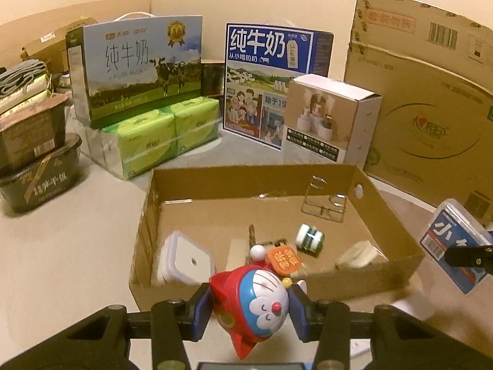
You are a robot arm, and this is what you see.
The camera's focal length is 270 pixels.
the blue milk box at [270, 84] depth value	20.7 in.
the large cardboard box at [452, 113] depth value	14.5 in.
the white square container at [186, 260] depth value	11.0 in.
the green-white roll at [310, 238] depth value	13.7 in.
the tray stand milk cartons at [139, 65] depth value	16.7 in.
the shallow cardboard tray at [386, 218] depth value	14.3 in.
the green-white roll at [310, 238] width estimate	1.5 in.
